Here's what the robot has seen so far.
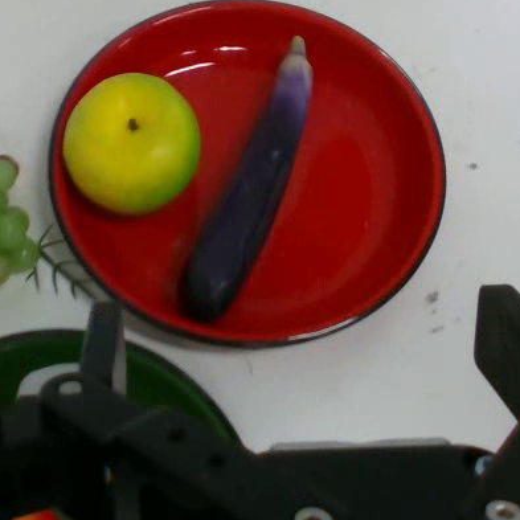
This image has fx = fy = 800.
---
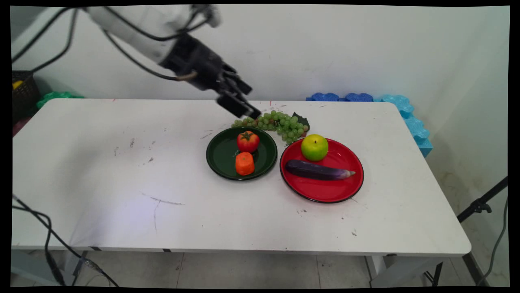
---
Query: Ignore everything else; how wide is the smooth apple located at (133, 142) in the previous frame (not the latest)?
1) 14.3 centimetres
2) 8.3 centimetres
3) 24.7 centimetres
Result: 2
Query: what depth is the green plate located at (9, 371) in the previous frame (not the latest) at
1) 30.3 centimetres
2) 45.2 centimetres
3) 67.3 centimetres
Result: 2
